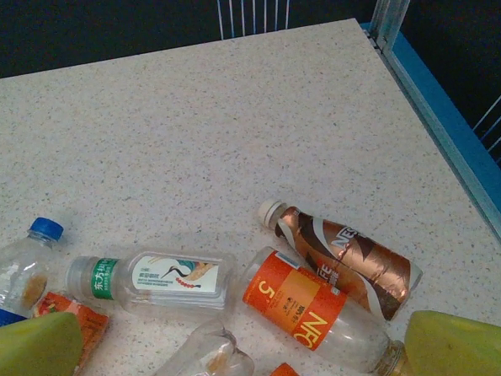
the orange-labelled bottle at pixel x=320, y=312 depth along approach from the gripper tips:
135 mm
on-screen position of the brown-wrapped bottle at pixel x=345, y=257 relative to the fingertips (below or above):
above
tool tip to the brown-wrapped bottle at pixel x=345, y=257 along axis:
175 mm
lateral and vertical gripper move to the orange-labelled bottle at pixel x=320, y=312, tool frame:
right 66 mm, down 125 mm
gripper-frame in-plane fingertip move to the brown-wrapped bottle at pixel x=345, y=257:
right 95 mm, down 99 mm
